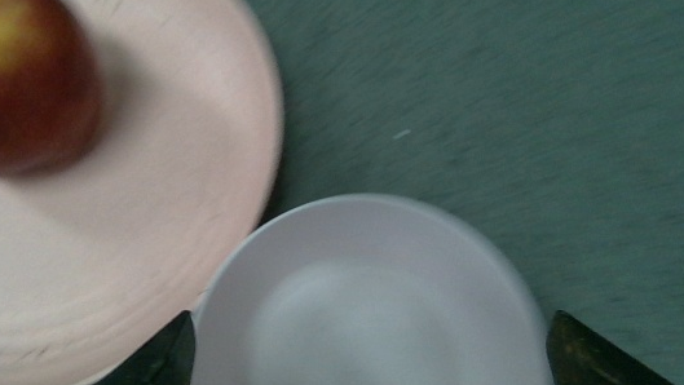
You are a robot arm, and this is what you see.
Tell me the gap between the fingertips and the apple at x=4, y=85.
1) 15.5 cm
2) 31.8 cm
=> 1)
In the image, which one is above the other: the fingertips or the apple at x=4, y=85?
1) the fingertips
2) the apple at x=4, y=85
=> 2)
